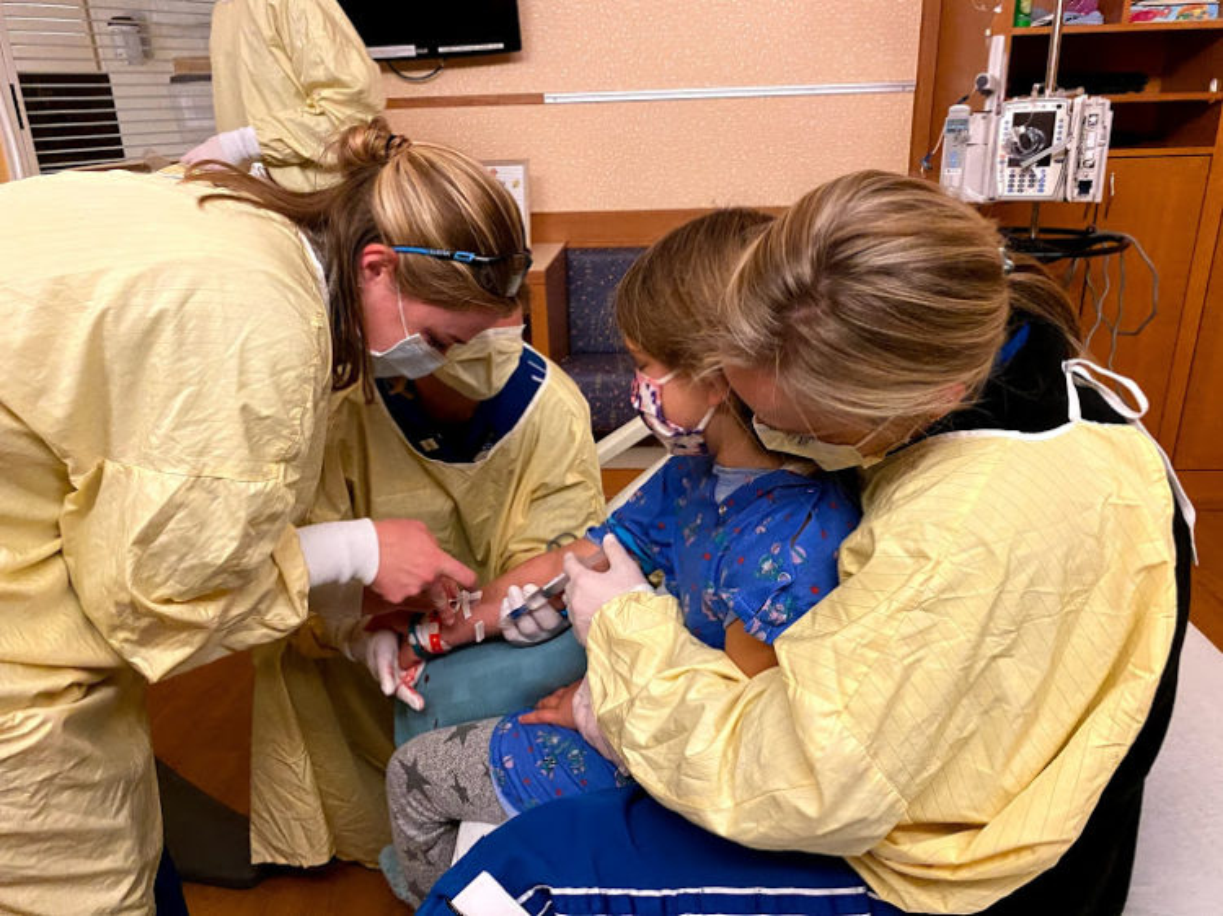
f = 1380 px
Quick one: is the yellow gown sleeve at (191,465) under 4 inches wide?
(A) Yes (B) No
(B) No
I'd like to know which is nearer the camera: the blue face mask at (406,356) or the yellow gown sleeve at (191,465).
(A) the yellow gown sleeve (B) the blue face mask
(A) the yellow gown sleeve
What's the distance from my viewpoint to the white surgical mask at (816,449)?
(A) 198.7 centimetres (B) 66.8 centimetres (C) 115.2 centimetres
(C) 115.2 centimetres
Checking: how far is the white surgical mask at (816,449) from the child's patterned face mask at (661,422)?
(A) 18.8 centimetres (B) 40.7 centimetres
(A) 18.8 centimetres
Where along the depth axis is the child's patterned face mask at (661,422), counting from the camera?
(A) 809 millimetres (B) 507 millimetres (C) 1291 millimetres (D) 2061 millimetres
(C) 1291 millimetres
